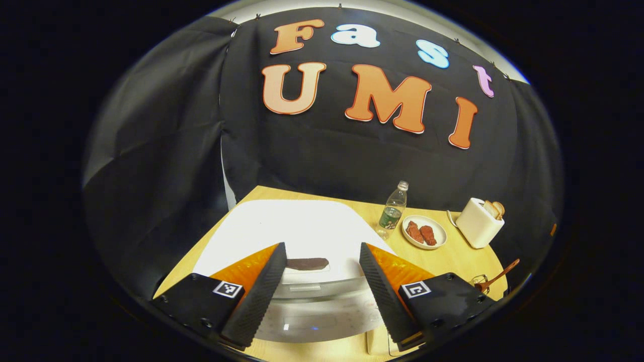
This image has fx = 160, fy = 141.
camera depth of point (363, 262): 5.2 in
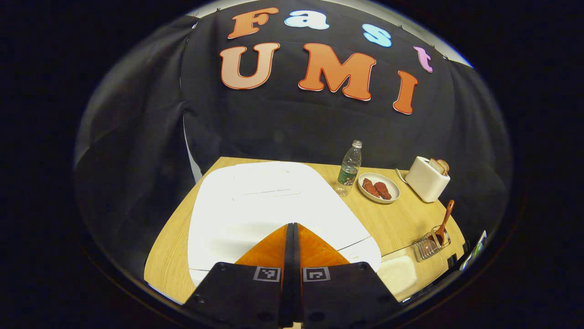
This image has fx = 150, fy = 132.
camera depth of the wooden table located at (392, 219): 14.5 in
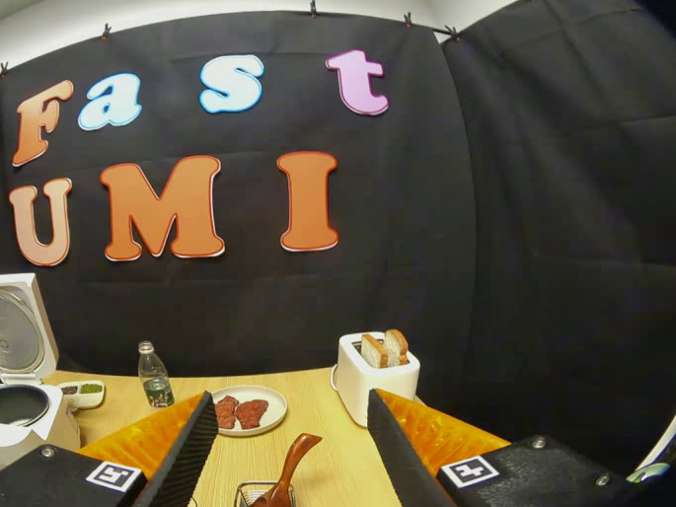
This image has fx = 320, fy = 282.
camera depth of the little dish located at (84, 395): 21.6 in
